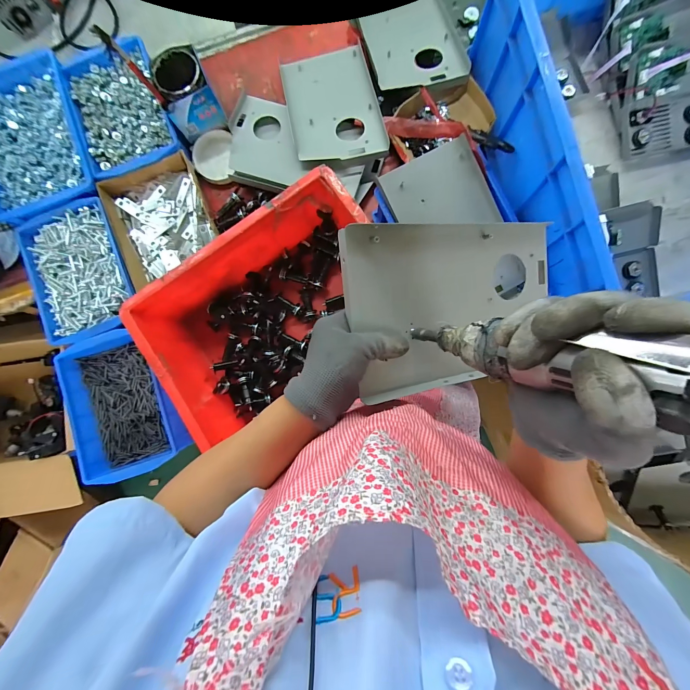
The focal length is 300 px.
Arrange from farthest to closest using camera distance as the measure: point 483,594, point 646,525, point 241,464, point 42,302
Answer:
point 646,525
point 42,302
point 241,464
point 483,594

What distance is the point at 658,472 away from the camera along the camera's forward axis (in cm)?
78.4

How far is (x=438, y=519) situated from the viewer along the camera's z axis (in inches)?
6.67

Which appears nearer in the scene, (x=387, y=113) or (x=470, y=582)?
(x=470, y=582)

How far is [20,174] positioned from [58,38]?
0.39m

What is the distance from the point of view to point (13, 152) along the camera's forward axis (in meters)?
0.59

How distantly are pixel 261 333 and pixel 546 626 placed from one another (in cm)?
53.9

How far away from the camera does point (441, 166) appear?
0.51 metres

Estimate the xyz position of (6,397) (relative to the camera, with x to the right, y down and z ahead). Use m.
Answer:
(-1.300, 0.203, 1.153)

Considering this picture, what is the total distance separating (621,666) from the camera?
129 millimetres

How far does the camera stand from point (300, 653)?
0.12m

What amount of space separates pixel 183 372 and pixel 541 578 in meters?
0.53

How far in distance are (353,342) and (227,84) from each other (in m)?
0.72

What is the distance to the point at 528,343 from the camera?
16.8 centimetres

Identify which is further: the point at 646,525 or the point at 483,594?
the point at 646,525

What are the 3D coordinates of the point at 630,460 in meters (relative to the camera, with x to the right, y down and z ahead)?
(0.134, 0.054, 0.141)

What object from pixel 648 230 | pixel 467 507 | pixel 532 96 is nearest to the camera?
pixel 467 507

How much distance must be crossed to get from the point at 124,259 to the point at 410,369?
58.1 cm

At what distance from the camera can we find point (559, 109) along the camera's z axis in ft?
1.29

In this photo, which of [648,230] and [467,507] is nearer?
[467,507]

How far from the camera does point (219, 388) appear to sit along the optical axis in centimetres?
55.0

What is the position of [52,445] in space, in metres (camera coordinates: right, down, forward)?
(-0.886, 0.304, 0.911)

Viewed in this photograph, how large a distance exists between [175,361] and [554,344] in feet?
1.76
